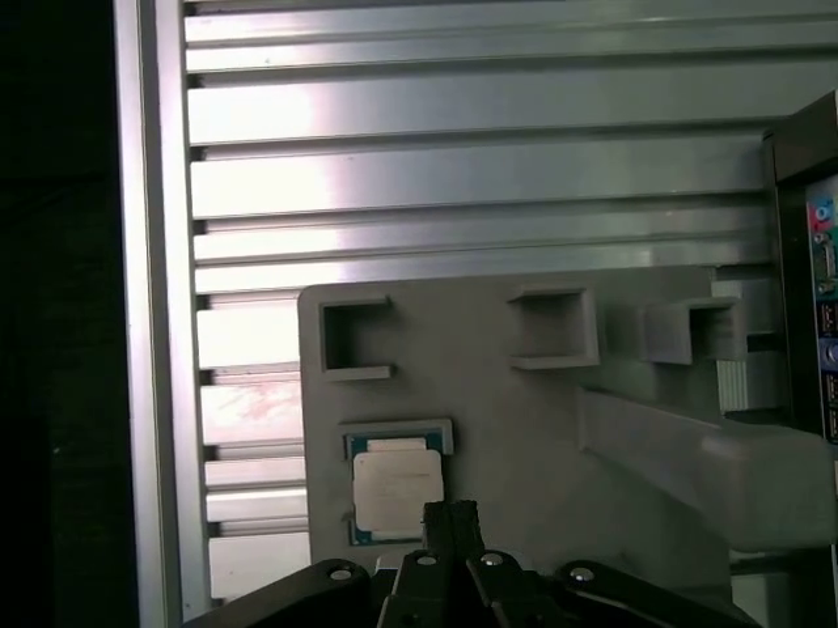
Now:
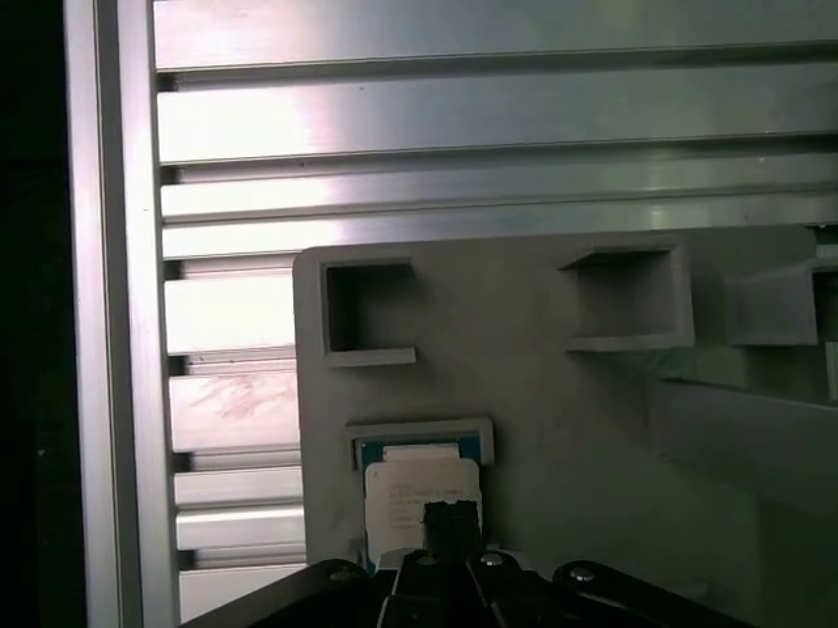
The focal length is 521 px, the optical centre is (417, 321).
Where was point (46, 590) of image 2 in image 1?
[61, 581]
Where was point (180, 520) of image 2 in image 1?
[209, 498]
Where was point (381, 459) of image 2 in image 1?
[366, 450]
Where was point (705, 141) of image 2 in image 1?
[624, 199]
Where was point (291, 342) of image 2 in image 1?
[296, 359]
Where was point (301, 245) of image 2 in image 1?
[304, 282]
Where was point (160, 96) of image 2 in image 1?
[193, 165]
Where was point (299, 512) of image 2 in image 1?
[302, 492]
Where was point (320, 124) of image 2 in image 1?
[319, 187]
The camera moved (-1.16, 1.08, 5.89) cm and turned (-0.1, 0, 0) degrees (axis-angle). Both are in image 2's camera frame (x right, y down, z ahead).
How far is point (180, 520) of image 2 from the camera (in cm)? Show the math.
Match in image 1: (209, 498)
Lens distortion: small
Without the rotation = (209, 498) rotated by (0.1, 0, 0) degrees = (209, 497)
Shift in x = 209 - 180 = 29 px
Pixels from centre = 209 - 417 = -208 px
Depth = (focal length · move right - pixels from centre · move ahead) / shift = (521 · (-1.16) - (-208) · 5.89) / 29 = (-604.36 - (-1225.12)) / 29 = 620.76 / 29 = 21.4 cm
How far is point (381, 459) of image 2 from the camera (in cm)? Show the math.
Match in image 1: (366, 450)
Lens distortion: small
Without the rotation = (366, 450) rotated by (0.1, 0, 0) degrees = (366, 449)
Shift in x = 366 - 381 = -15 px
Pixels from centre = 366 - 417 = -51 px
Depth = (focal length · move right - pixels from centre · move ahead) / shift = (521 · (-1.16) - (-51) · 5.89) / (-15) = (-604.36 - (-300.39)) / (-15) = -303.97 / (-15) = 20.3 cm
